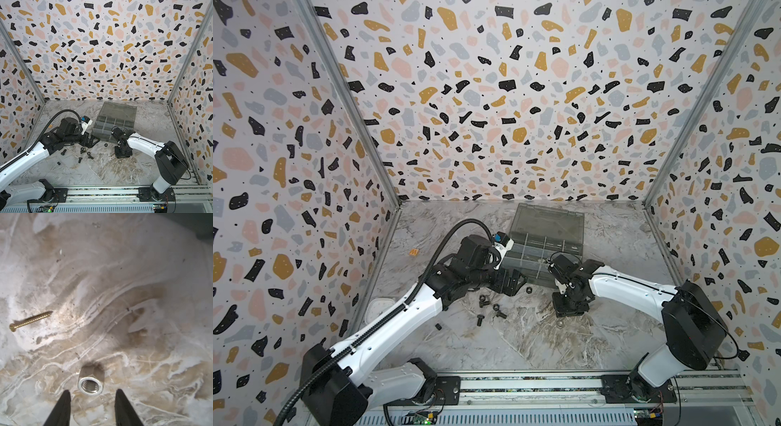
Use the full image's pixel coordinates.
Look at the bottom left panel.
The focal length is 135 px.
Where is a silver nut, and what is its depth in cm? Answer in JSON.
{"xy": [90, 385], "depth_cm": 12.7}
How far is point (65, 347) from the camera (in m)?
0.125
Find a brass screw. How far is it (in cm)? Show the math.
Pixel: (30, 322)
Endpoints: (9, 329), (50, 310)
Apparent span = √((50 - 9)² + (329 - 310)²) = 45 px
Actual span ≈ 4.0 cm
Depth = focal length · actual span / apparent span = 135 · 4.0 / 45 = 12.0 cm
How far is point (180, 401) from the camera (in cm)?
13.4
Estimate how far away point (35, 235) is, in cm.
8.9
